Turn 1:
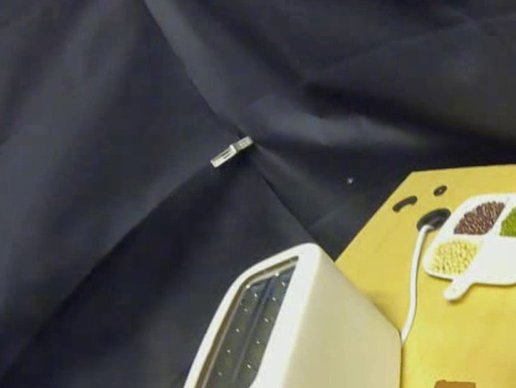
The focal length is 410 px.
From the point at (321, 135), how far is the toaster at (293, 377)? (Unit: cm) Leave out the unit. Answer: 78.5
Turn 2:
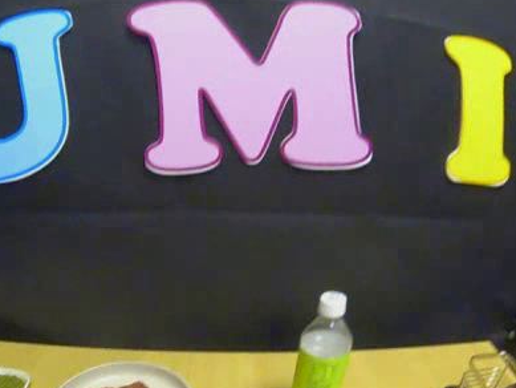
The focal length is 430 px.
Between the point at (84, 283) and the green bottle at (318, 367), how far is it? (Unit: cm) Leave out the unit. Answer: 45.3
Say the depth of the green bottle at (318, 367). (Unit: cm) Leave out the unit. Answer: 46.7
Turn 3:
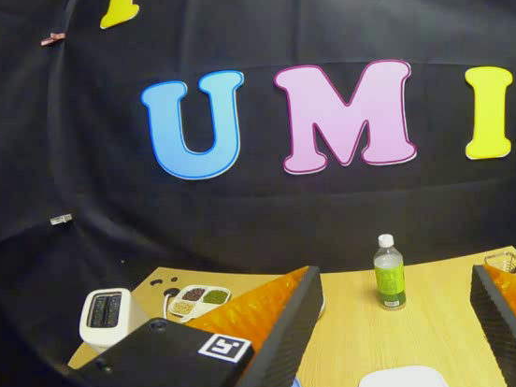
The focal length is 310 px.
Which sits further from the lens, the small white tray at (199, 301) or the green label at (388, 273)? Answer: small white tray
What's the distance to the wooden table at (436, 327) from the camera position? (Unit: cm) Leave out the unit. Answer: 50.4
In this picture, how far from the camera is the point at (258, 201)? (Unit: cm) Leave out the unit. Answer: 90.2
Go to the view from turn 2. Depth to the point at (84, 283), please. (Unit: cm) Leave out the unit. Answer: 70.3
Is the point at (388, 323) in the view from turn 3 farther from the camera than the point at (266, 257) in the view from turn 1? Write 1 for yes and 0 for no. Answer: 0
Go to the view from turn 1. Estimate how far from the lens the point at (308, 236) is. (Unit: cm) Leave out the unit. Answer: 110.0
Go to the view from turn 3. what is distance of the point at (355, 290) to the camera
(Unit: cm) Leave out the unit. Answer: 74.4
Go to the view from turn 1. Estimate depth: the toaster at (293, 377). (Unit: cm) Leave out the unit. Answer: 25.2
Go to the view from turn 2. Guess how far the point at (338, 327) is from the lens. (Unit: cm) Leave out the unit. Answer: 47.3
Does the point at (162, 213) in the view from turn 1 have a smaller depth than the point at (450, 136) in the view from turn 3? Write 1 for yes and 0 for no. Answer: 0
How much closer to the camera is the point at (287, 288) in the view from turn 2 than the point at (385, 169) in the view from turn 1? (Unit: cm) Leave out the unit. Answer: 14.5
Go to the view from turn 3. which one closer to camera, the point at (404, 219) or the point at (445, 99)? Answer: point at (445, 99)
